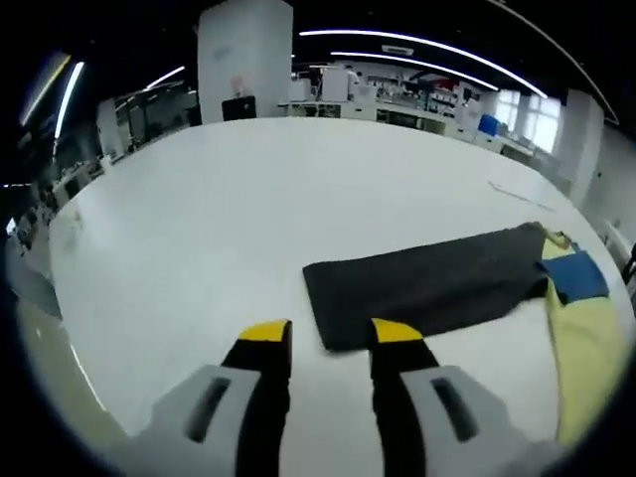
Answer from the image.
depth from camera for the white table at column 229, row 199 approximately 12.4 inches
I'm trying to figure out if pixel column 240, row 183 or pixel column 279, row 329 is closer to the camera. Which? pixel column 279, row 329
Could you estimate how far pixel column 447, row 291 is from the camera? approximately 7.0 inches
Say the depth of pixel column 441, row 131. approximately 76.4 inches
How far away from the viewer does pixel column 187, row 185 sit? approximately 14.5 inches
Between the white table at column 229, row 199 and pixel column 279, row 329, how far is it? approximately 10.9 inches
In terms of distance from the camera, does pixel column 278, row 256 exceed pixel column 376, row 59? no
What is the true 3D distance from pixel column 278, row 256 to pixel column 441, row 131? approximately 99.1 inches
